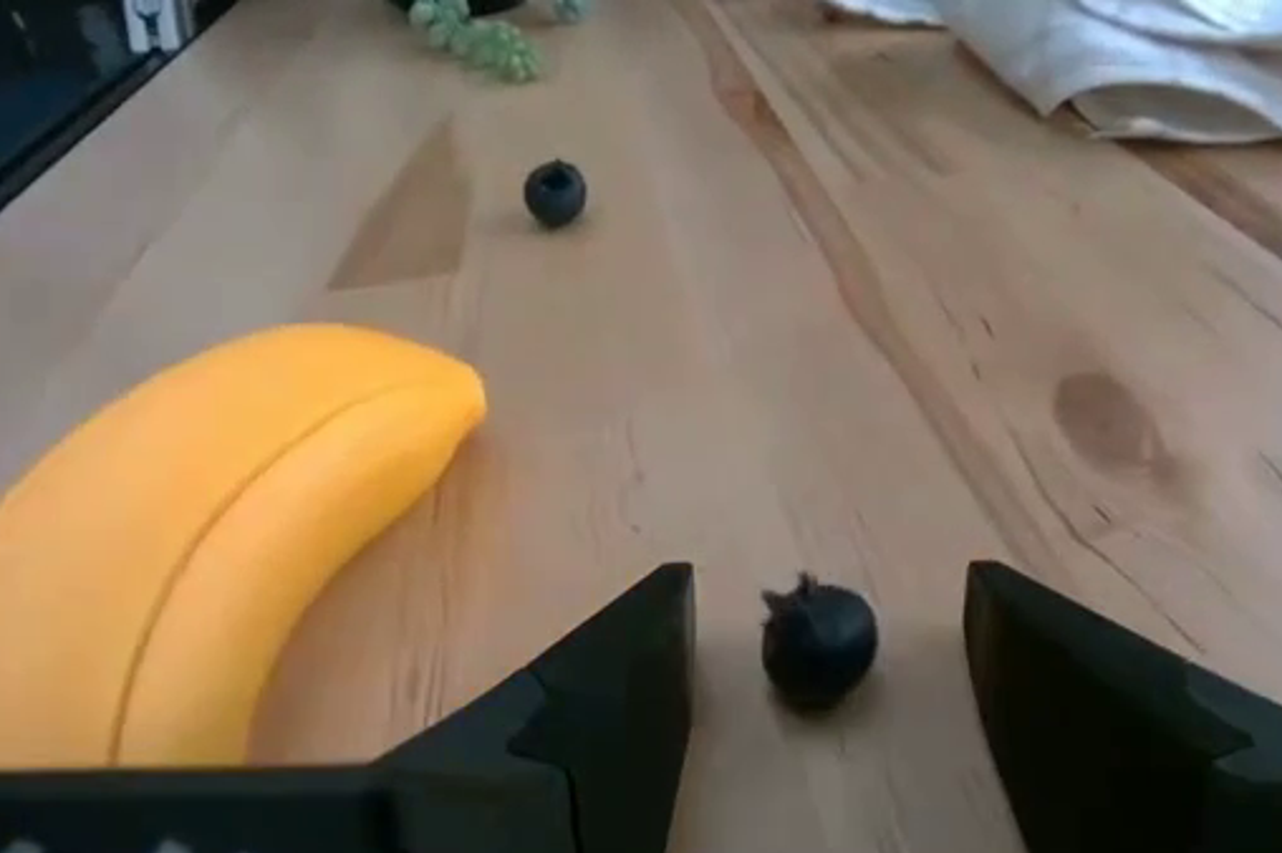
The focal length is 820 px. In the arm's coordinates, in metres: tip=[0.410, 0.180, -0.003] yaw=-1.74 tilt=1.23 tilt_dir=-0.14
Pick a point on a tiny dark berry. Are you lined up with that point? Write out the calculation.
Tiny dark berry: pixel (821, 639)
Spot straight below the gripper: (843, 593)
Error right in the image ~ -0.003 m
Error up in the image ~ -0.011 m
Image right, in the arm's axes = (cos(yaw), sin(yaw)) = (cos(-1.74), sin(-1.74)) = (-0.168, -0.986)
Image up, in the arm's axes = (-sin(yaw), cos(yaw)) = (0.986, -0.168)
Move = error right * image right + error up * image up = -0.003 * (-0.168, -0.986) + (-0.011) * (0.986, -0.168) = (-0.010, 0.005) m
Goal = tip + move = (0.410, 0.180) + (-0.010, 0.005) = (0.400, 0.185) m
Length of the move = sqrt((-0.010)**2 + 0.005**2) = 0.011 m
Lined up (within 0.02 m)? 0.011 < 0.02, so yes
